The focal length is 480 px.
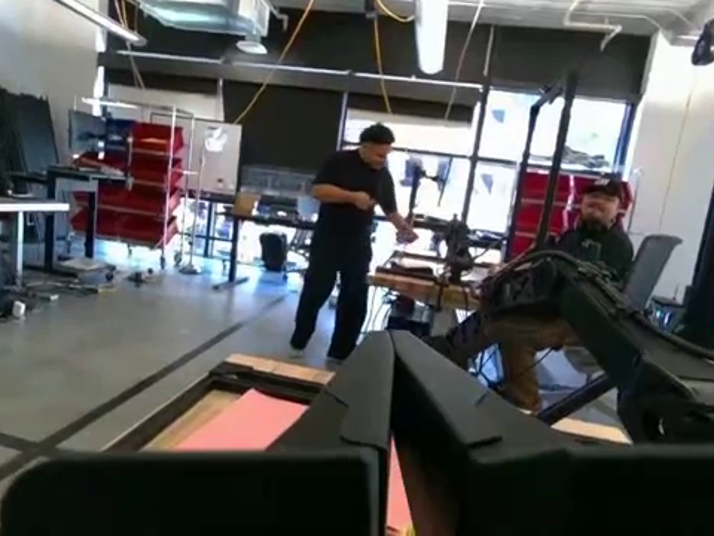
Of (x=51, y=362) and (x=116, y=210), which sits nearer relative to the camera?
(x=51, y=362)

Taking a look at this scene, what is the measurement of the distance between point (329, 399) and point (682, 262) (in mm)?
5113

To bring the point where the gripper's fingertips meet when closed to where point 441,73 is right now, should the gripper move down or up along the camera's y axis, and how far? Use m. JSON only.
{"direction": "up", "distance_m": 1.921}

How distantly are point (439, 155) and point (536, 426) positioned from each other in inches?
192.79

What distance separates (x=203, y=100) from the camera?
496.7 cm

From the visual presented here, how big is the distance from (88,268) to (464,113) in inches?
148.19

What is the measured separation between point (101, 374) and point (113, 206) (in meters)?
2.831

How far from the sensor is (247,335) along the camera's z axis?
344.9cm

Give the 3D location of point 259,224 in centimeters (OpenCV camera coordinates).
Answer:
(-95.1, -42.7, 469.5)

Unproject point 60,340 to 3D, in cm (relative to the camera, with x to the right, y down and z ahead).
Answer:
(-181.9, 44.2, 290.6)

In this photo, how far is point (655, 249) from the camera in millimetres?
2477

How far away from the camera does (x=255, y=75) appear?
16.014 ft

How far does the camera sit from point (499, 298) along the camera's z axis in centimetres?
51.0

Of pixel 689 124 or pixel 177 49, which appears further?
pixel 177 49

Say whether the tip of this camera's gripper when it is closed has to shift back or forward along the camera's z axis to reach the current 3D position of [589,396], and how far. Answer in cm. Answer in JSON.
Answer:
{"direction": "forward", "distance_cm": 60.2}

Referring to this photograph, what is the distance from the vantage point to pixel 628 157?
14.684 ft

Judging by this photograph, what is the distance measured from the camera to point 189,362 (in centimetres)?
282.1

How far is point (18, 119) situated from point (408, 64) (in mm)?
3503

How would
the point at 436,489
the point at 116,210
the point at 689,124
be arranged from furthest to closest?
the point at 116,210, the point at 689,124, the point at 436,489

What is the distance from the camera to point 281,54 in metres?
4.860

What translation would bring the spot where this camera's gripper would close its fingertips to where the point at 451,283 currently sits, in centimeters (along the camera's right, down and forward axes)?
(42.5, 5.2, 211.9)

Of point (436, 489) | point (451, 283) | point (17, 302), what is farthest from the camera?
point (17, 302)

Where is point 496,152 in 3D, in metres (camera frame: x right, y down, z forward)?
(1.357, -1.126, 4.729)

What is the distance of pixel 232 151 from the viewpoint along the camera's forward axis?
4843 millimetres

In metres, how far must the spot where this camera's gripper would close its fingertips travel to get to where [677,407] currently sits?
0.272

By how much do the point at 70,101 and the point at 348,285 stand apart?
3765 millimetres
